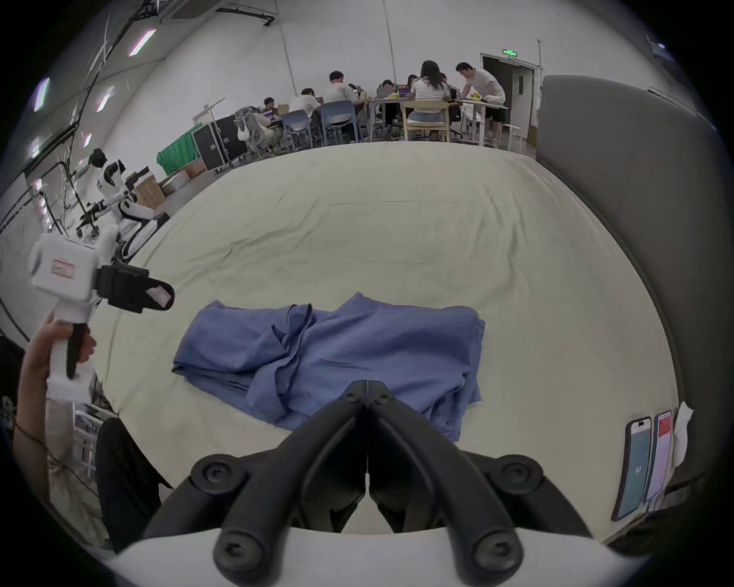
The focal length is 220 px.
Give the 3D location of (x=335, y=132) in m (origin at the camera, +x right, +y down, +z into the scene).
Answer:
(-0.451, -2.330, 2.571)

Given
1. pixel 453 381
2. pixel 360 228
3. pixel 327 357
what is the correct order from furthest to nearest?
1. pixel 360 228
2. pixel 327 357
3. pixel 453 381

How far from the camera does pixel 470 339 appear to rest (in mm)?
208

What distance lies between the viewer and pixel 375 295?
32.0 cm

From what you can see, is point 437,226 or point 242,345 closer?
point 242,345

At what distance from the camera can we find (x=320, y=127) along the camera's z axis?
106.18 inches

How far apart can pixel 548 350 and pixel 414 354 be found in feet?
0.645

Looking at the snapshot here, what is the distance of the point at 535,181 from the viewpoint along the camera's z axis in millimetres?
564

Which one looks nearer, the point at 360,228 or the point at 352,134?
the point at 360,228

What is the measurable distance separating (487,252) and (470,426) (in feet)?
0.962

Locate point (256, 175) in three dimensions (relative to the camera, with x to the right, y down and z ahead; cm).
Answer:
(-56.3, -60.5, 91.5)

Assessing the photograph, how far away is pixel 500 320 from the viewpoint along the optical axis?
0.264 meters

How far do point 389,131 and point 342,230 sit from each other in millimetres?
4194

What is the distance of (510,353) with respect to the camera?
0.232 meters

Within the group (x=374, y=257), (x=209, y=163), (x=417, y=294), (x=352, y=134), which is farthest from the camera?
(x=209, y=163)

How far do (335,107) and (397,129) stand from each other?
1.747m

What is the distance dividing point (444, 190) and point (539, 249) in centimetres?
29.8

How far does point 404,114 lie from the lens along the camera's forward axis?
80.59 inches

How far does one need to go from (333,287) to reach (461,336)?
0.207m

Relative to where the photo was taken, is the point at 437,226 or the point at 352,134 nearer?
the point at 437,226

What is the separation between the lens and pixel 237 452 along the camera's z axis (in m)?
0.188

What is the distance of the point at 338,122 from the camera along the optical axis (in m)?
2.319

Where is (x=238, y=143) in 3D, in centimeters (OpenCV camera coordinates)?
(-313.4, -368.1, 389.5)
